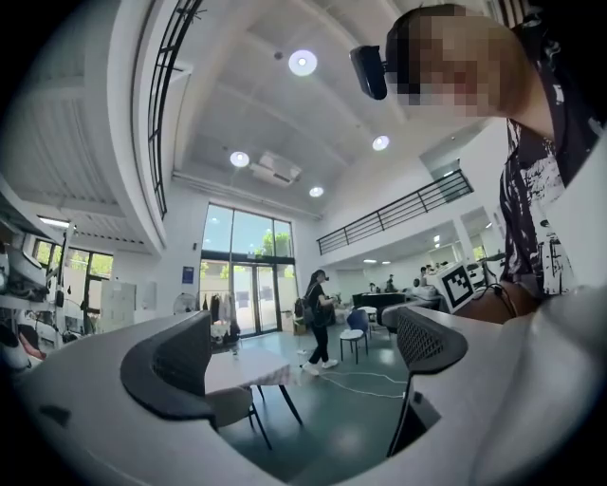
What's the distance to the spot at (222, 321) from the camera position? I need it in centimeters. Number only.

329.4

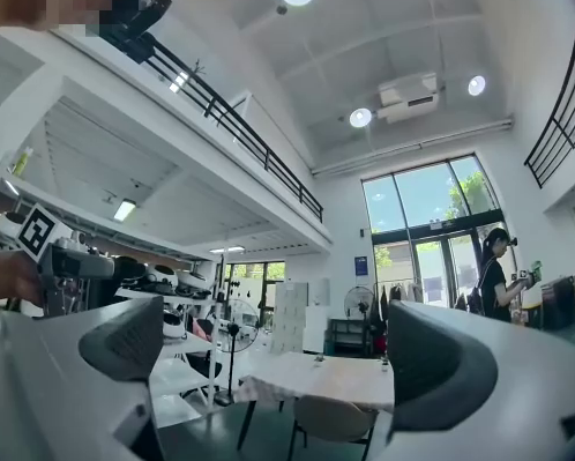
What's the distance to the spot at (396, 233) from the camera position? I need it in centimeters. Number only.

427.1

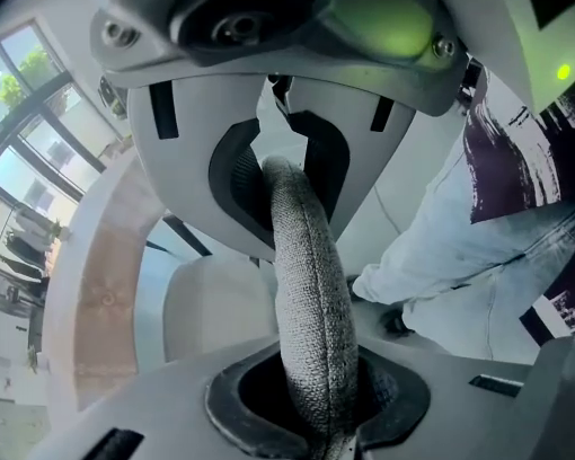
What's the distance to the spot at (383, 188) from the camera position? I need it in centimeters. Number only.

101.9

